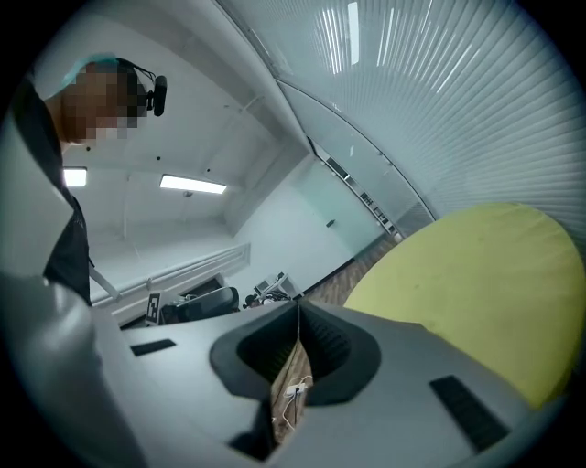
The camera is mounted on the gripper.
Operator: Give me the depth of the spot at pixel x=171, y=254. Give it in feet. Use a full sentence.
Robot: In this image, the depth of the spot at pixel x=171, y=254 is roughly 7.1 feet.
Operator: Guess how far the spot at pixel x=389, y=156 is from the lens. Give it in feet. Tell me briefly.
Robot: The spot at pixel x=389, y=156 sits 2.4 feet from the camera.
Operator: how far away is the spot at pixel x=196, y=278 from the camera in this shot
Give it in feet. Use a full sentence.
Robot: From the viewpoint of this photo, the spot at pixel x=196, y=278 is 7.6 feet away.
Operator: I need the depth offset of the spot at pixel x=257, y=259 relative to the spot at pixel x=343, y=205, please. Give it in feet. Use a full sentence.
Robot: The depth gap between the spot at pixel x=343, y=205 and the farther spot at pixel x=257, y=259 is 2.8 feet.
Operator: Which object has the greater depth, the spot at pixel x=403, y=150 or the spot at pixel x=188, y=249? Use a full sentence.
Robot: Looking at the spot at pixel x=403, y=150 and the spot at pixel x=188, y=249, the one further back is the spot at pixel x=188, y=249.
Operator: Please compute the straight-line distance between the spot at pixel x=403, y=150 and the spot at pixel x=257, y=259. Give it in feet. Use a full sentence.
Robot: Between the spot at pixel x=403, y=150 and the spot at pixel x=257, y=259, the distance is 11.9 feet.
